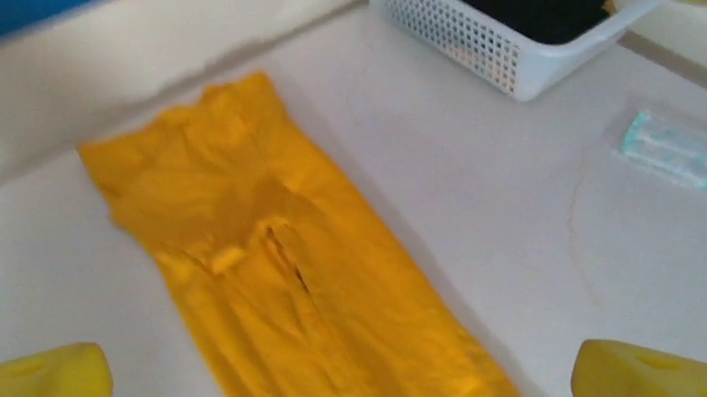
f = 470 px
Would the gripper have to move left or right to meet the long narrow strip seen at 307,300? My answer: left.
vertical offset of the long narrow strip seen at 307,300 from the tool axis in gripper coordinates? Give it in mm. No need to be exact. Go 191 millimeters down.
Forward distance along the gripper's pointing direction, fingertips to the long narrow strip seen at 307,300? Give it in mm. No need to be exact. 259 millimeters or so.
